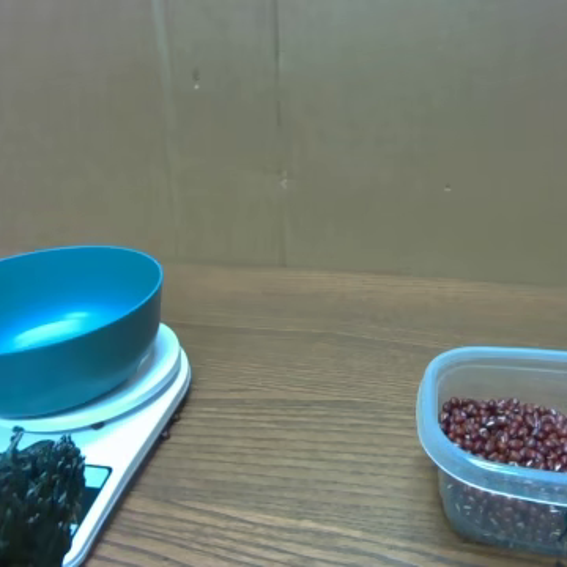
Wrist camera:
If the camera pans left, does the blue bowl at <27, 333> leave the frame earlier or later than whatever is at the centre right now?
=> later
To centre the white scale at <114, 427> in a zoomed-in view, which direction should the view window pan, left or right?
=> left
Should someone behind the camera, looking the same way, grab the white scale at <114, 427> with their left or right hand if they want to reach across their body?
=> right
